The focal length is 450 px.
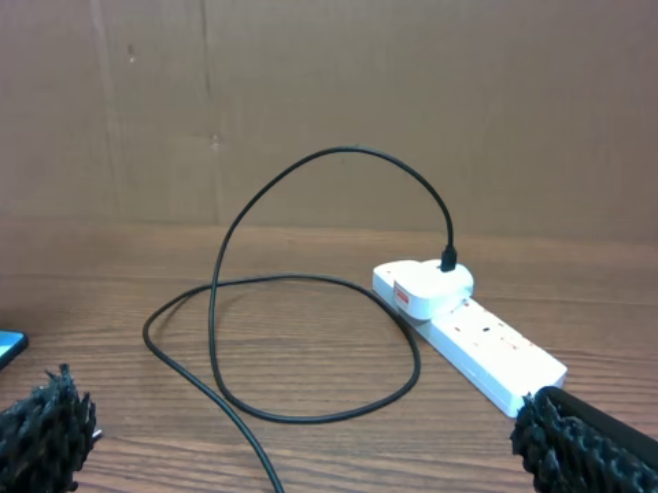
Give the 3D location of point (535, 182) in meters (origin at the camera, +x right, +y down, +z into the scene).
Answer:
(0.274, -0.085, 0.597)

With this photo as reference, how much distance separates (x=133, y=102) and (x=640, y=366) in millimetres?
629

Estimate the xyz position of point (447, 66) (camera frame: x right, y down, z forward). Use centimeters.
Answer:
(14.4, -21.9, 54.2)

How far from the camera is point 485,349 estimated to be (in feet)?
1.170

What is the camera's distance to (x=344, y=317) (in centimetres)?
43.8

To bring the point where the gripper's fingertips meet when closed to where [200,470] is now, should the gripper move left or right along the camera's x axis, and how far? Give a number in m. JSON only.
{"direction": "left", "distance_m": 0.079}

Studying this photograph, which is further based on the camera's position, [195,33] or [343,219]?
[343,219]

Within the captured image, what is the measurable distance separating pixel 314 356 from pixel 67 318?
247 millimetres

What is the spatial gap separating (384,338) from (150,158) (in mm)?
413

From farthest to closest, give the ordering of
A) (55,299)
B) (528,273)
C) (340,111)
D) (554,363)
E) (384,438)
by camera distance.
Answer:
1. (340,111)
2. (528,273)
3. (55,299)
4. (554,363)
5. (384,438)

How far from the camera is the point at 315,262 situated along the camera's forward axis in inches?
21.20

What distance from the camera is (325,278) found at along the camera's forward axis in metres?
0.500

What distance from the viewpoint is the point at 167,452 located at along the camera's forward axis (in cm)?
29.3

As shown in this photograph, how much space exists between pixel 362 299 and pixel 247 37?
347 mm

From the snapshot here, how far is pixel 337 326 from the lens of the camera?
1.390ft

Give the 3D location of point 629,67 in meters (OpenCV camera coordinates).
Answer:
(0.358, -0.213, 0.534)

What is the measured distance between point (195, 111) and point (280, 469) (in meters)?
0.458

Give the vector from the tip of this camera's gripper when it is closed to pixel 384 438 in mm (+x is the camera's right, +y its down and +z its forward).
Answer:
(41, 99, 214)

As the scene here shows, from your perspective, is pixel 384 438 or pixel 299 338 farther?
pixel 299 338

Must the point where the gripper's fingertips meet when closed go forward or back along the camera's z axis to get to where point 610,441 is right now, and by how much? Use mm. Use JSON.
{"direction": "back", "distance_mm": 22}

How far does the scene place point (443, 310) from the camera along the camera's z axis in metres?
0.393

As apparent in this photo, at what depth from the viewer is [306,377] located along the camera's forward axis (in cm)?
36.1

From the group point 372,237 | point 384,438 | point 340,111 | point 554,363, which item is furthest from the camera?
point 372,237

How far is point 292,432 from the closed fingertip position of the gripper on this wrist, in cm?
23.7

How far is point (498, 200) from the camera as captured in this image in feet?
2.002

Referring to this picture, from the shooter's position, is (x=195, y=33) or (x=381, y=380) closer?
(x=381, y=380)

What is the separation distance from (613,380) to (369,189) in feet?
1.166
